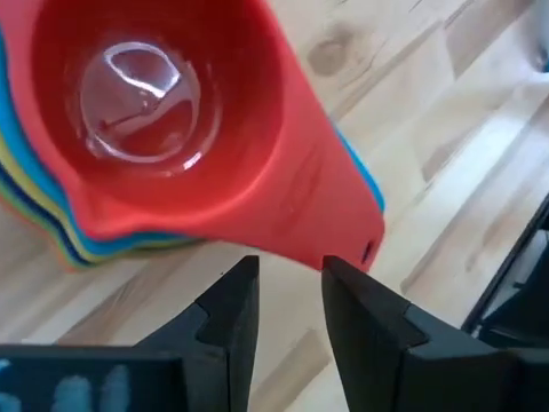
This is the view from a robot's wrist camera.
camera range to the point at 61,293:
13.2 centimetres
camera range to the point at 151,96:
10.7 centimetres
viewer distance to the point at 490,29:
28.1 centimetres
